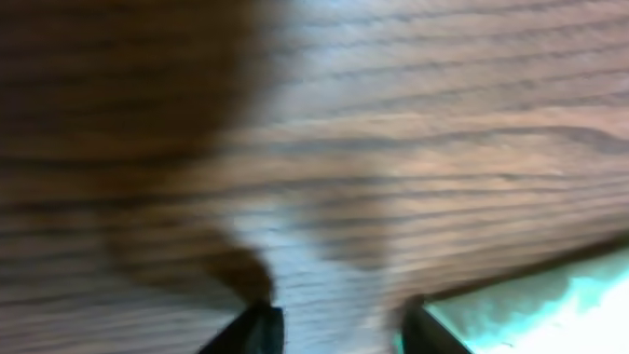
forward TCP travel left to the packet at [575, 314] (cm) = 2.1
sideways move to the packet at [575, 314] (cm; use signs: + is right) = +8.4
